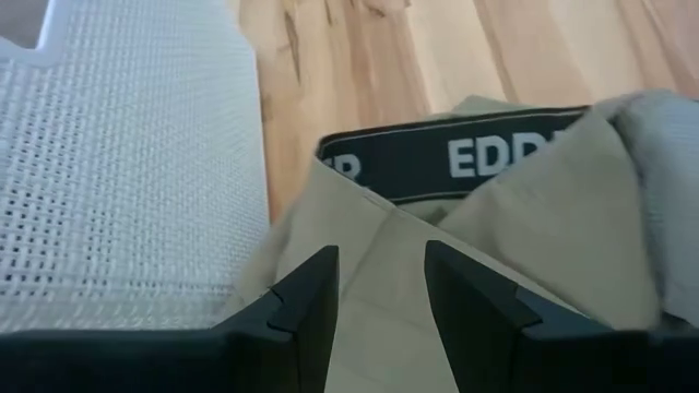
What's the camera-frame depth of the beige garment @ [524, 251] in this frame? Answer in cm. Approx. 15.4 centimeters
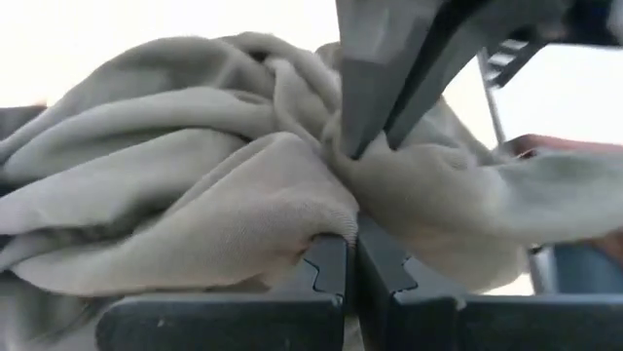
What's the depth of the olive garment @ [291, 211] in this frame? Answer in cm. Approx. 9.4 centimeters
